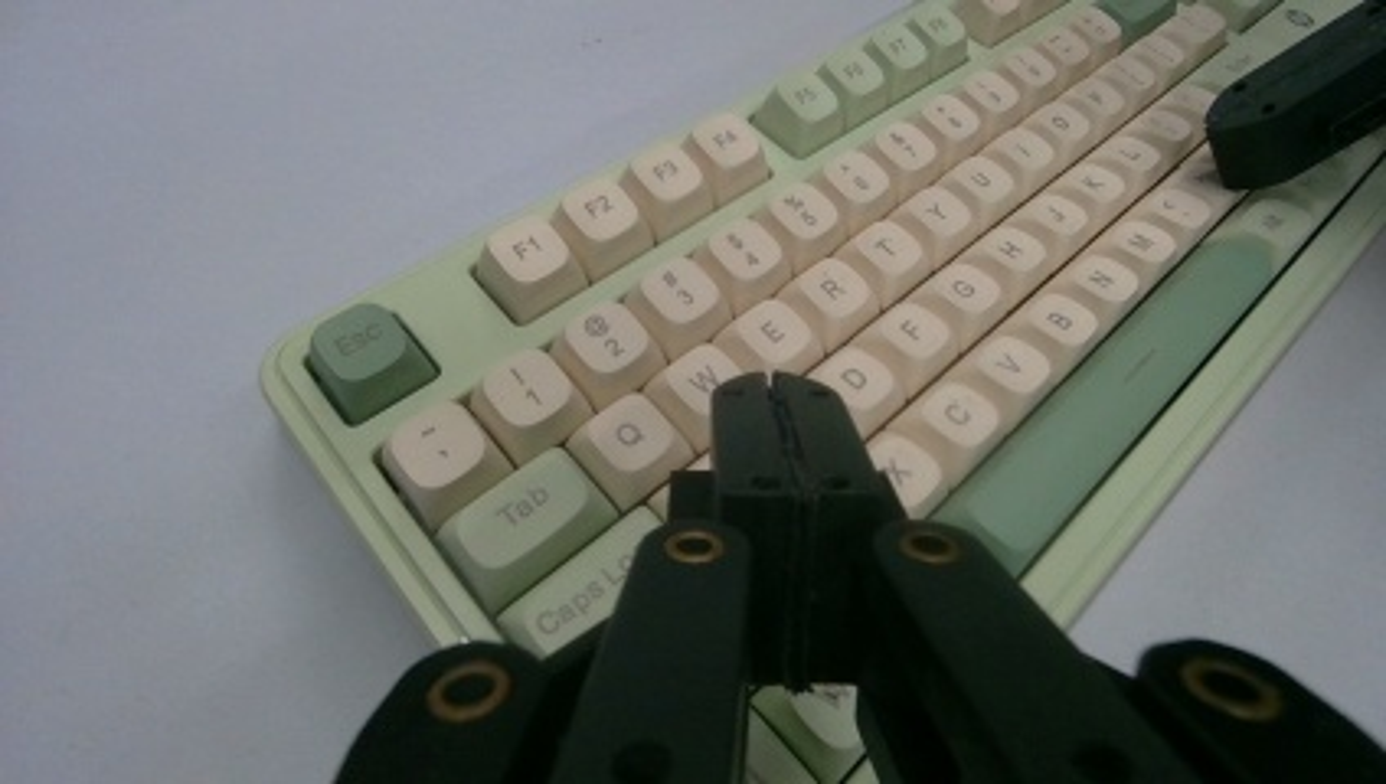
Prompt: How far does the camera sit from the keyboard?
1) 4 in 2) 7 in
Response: 2

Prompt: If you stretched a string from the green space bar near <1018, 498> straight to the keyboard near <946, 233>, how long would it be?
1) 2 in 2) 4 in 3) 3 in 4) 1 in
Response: 3

